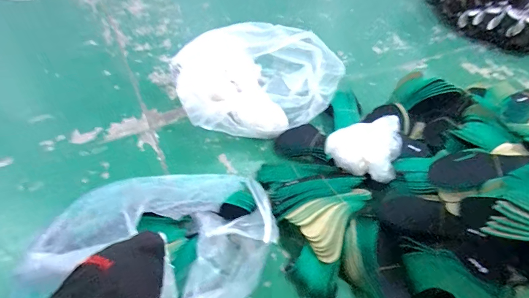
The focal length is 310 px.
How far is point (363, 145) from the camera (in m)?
0.893
